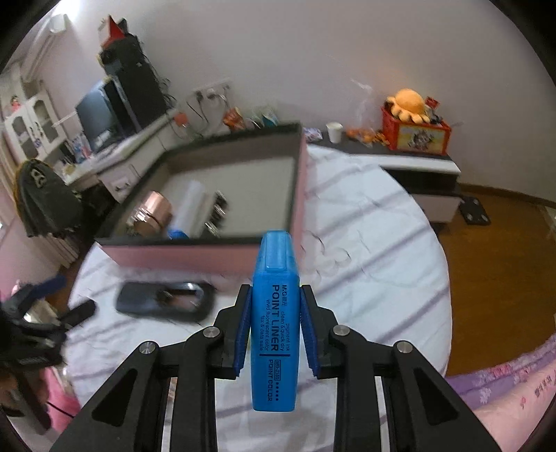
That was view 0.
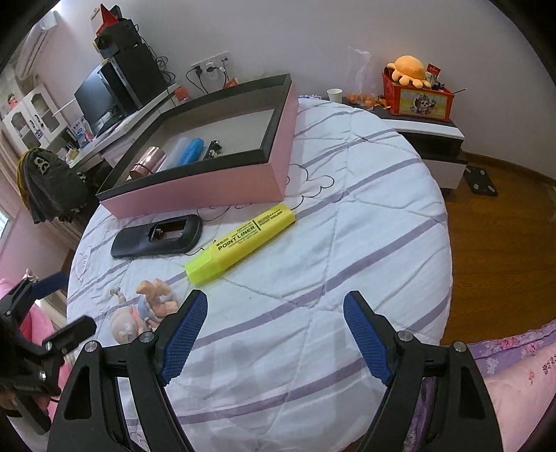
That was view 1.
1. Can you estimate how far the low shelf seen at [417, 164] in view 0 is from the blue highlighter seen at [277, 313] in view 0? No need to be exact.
38 in or so.
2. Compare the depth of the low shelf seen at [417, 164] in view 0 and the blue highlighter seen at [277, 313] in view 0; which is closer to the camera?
Looks like the blue highlighter.
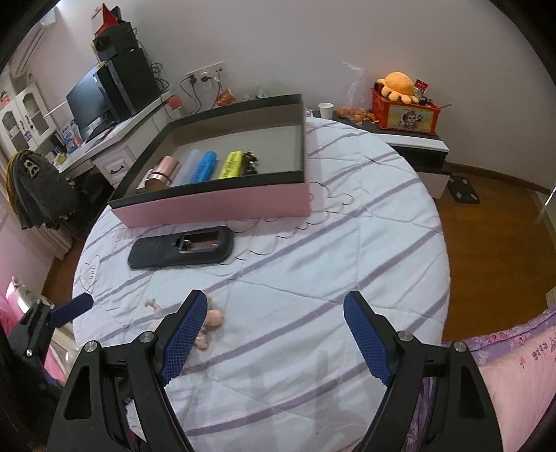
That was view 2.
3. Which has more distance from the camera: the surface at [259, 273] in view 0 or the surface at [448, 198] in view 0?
That's the surface at [448, 198] in view 0.
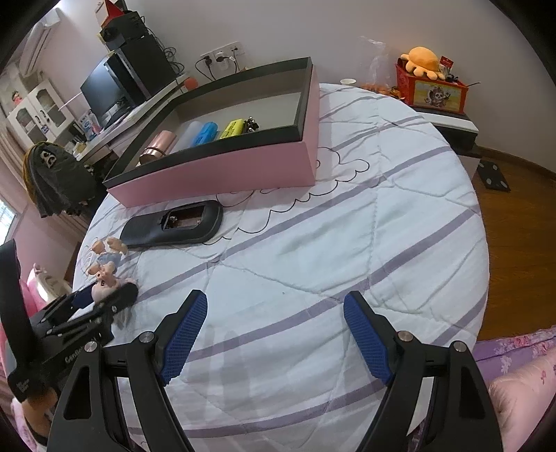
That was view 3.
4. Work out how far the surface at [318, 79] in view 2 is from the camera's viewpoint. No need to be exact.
Its depth is about 34 in.
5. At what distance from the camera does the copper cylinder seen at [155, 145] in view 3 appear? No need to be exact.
I'd estimate 9 in.
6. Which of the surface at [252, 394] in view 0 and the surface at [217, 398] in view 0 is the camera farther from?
I'd go with the surface at [217, 398] in view 0.
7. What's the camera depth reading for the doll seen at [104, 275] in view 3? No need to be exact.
Approximately 6 in.
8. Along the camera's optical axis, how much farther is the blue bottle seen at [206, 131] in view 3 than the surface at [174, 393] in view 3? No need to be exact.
About 6 in further away.
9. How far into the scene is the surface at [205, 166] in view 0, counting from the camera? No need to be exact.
Estimated at 15 in.
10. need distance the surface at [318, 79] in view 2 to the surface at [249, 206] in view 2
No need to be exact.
Approximately 41 in.
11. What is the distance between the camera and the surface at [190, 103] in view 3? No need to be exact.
It's 13 in away.
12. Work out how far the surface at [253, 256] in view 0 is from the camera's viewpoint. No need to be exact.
Roughly 7 in from the viewpoint.
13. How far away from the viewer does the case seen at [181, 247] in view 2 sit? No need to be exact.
Looks like 9 in.
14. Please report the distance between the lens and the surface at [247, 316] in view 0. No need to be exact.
The camera is 4 in from the surface at [247, 316] in view 0.
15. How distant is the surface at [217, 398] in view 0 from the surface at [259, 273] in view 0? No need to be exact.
5 in or so.
